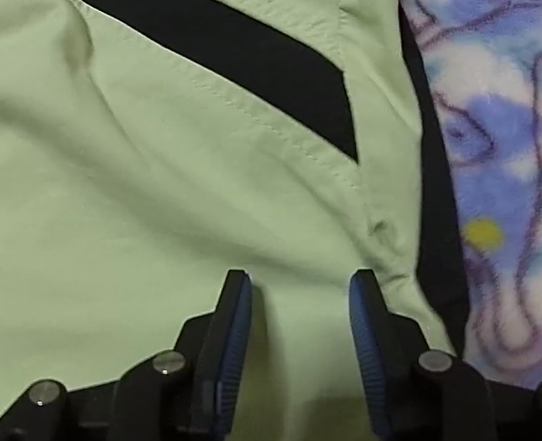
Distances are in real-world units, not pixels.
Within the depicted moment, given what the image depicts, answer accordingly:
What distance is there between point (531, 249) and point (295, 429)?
98 millimetres

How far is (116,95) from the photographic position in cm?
13.9

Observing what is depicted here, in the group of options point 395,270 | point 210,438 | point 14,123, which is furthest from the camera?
point 14,123

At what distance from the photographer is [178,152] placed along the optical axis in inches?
5.22

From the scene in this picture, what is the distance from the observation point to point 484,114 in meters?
0.14

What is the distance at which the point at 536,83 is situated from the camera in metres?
0.13

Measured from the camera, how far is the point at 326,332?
0.12 meters

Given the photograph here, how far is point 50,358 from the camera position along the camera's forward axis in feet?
0.41

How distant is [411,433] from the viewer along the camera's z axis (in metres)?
0.07

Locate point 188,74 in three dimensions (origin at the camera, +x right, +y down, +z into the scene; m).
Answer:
(-0.029, -0.050, 0.137)

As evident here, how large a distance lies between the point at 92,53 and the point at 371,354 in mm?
143

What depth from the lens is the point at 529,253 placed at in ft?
0.41

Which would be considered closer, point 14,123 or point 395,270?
point 395,270

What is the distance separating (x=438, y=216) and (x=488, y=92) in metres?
0.06

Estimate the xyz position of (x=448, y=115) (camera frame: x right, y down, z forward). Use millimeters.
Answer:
(65, -38, 142)

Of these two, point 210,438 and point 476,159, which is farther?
point 476,159

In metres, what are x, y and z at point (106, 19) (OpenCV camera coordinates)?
(-0.069, -0.080, 0.149)

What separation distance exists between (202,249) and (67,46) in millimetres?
97

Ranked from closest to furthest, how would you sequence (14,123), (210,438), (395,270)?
(210,438)
(395,270)
(14,123)

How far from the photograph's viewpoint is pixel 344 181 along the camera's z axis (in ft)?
0.40

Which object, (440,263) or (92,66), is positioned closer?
(440,263)

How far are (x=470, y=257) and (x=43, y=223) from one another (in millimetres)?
150

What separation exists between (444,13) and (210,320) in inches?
5.85
